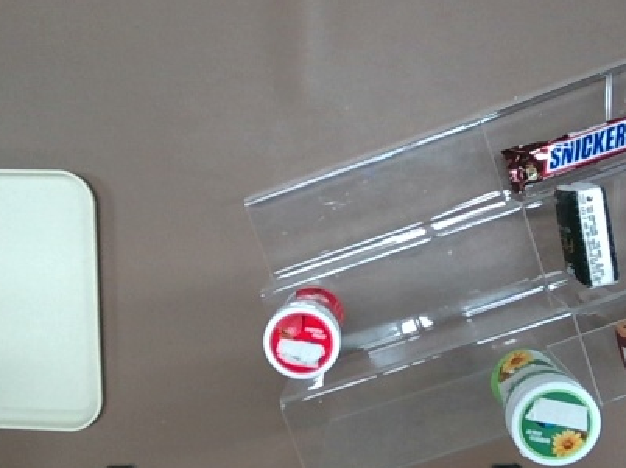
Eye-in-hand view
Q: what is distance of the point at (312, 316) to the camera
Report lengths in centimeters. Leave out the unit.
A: 42.5
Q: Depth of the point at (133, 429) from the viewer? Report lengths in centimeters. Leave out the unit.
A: 62.4
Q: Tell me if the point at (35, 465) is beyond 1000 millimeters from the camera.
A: no
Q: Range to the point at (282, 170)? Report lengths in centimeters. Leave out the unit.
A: 57.9
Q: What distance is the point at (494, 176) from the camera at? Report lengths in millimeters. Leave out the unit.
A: 553
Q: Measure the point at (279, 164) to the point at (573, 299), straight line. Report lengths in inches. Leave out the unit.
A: 11.6
